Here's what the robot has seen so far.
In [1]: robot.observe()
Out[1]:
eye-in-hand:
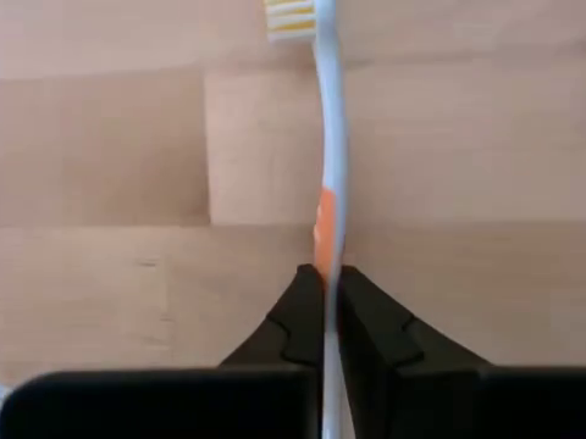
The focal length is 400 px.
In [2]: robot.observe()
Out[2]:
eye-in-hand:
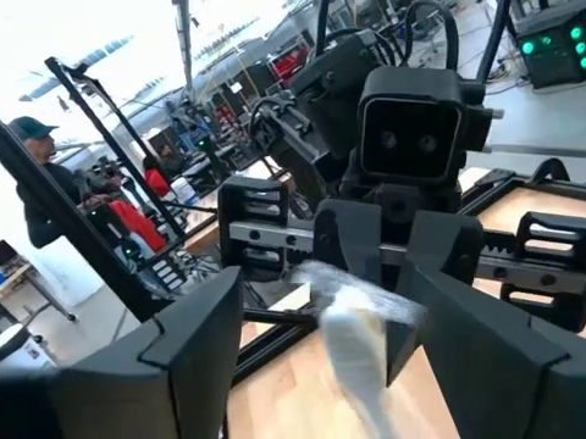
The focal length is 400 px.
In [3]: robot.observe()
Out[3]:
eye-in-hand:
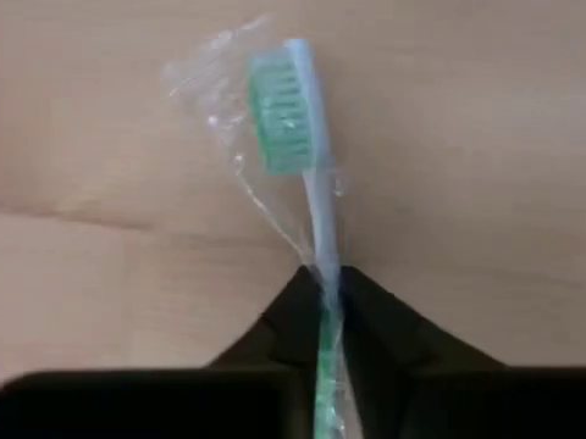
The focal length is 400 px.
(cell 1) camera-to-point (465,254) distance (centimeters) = 11.4
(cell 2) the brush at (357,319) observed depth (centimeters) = 10.2
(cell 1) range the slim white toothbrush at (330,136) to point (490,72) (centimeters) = 4.6
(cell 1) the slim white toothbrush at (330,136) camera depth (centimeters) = 11.2
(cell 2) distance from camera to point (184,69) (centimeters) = 484.8
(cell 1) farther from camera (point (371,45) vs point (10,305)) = point (10,305)
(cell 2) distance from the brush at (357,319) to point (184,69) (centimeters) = 527.7
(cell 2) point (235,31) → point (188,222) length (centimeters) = 364.4
